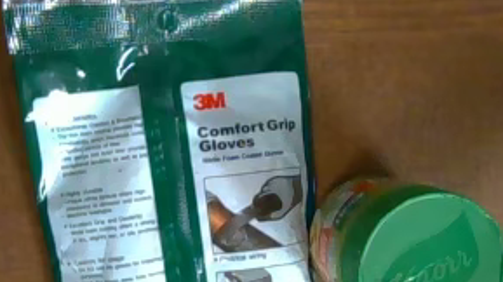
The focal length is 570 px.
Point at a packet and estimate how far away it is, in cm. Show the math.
Position in the image: (162, 77)
Edges: (52, 259), (307, 235)
Span in the image = √((307 - 52)² + (259 - 235)²) = 256 px
True span ≈ 12.5 cm
Distance = focal length × true span / span in the image = 570 × 12.5 / 256 = 27.8 cm
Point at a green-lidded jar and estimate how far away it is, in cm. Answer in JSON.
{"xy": [409, 251], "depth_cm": 22.5}
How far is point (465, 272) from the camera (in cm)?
23.1
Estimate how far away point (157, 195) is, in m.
0.275
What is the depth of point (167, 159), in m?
0.274
